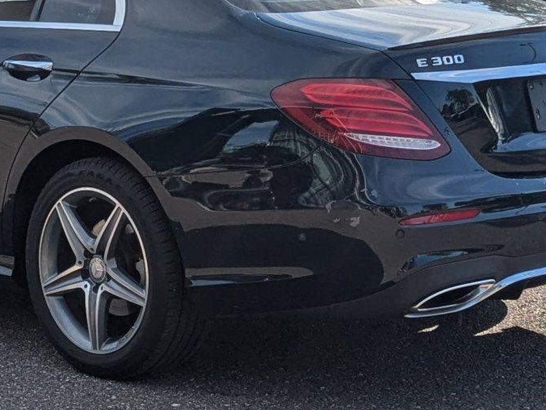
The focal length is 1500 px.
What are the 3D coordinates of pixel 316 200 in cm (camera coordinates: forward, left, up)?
(432, -12, 1)

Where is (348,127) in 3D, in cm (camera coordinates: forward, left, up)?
(430, -21, 22)

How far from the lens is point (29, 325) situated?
554 cm

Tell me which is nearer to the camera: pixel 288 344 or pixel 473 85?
pixel 473 85

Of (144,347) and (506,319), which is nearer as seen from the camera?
(144,347)

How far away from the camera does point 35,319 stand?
5624 mm

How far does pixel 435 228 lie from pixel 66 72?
1.34 m

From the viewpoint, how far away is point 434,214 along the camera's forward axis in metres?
4.29

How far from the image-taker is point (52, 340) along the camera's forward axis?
496 centimetres

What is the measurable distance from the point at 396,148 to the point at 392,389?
904 mm

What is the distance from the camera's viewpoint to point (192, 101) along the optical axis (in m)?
4.52

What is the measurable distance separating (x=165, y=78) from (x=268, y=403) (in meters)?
1.05

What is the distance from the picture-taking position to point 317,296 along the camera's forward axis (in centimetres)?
439

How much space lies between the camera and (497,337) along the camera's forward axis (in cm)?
540

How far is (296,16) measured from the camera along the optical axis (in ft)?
15.2

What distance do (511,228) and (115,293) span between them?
1241 millimetres

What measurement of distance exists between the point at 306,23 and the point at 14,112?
3.46ft

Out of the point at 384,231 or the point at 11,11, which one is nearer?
the point at 384,231

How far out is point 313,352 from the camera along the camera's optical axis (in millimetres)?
5214

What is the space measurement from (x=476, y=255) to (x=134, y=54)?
123 centimetres

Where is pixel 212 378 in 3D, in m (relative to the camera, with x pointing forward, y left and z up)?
(4.90, 0.20, -0.56)
